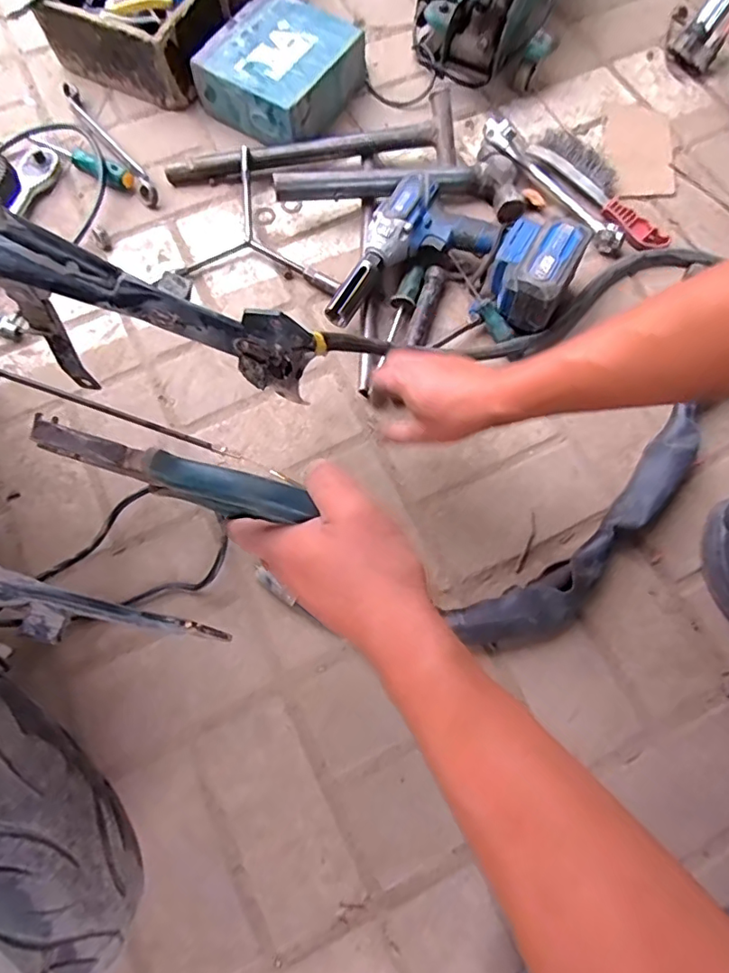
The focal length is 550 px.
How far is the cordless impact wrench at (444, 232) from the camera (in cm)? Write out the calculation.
Edges: (324, 313), (588, 234)
True size parallel to the image plane: about 31.7 cm
Size in pixels = sqrt((588 - 324)^2 + (313 - 234)^2) = 276 px
Distance = focal length * true size / size in pixels = 550 * 31.7 / 276 = 63.2 cm
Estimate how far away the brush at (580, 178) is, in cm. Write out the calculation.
Edges: (542, 137), (668, 245)
True size parallel to the image plane: about 21.8 cm
Size in pixels = sqrt((668 - 542)^2 + (245 - 137)^2) = 166 px
Distance = focal length * true size / size in pixels = 550 * 21.8 / 166 = 72.2 cm
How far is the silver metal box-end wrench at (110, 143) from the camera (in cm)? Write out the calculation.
Edges: (63, 81), (158, 205)
True size parallel to the image plane: about 21.4 cm
Size in pixels = sqrt((158 - 63)^2 + (205 - 81)^2) = 156 px
Distance = focal length * true size / size in pixels = 550 * 21.4 / 156 = 75.4 cm
